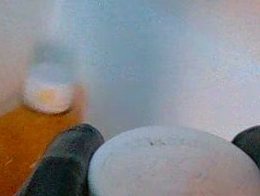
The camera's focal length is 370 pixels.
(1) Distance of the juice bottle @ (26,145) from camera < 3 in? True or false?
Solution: false
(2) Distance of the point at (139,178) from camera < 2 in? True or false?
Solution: false
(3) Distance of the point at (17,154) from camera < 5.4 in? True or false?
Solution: false
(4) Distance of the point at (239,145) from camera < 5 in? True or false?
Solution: true
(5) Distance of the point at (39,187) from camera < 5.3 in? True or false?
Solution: true
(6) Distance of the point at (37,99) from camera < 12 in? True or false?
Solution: true
